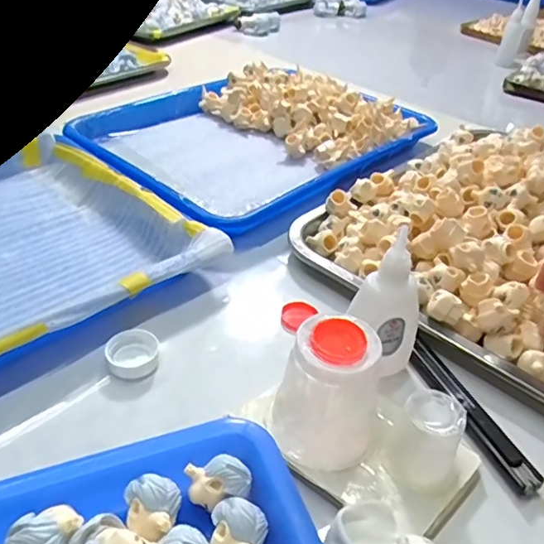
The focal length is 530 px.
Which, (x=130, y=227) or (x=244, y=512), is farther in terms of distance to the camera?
(x=130, y=227)

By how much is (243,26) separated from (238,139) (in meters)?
0.460

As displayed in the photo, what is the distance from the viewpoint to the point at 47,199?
44.9 centimetres

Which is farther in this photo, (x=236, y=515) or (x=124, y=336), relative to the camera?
(x=124, y=336)

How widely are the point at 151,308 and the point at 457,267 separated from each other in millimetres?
207

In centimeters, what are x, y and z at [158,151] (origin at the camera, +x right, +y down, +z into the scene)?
(-11.2, -11.8, 52.3)

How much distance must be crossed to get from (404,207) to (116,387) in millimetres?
245

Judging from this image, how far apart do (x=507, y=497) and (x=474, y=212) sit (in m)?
0.196

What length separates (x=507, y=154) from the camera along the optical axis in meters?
0.440

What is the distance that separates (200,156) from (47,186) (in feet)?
0.471

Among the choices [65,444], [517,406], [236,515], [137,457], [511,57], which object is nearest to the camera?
[236,515]

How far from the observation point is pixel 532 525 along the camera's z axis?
25.3cm

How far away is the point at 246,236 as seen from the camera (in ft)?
1.377

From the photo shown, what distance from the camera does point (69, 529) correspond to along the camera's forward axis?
0.215 meters

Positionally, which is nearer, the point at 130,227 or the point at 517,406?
the point at 517,406

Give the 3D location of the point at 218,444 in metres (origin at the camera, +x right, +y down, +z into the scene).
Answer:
(-0.025, 0.081, 0.250)

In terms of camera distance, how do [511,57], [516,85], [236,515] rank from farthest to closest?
[511,57] > [516,85] > [236,515]

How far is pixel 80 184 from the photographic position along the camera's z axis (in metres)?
0.466

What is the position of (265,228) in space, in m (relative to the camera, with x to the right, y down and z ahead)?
(-0.005, -0.035, 0.423)

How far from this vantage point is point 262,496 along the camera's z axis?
0.237 metres

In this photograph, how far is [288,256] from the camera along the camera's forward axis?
16.40 inches

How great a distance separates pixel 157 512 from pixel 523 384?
21.0 cm

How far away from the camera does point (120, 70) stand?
2.305 ft
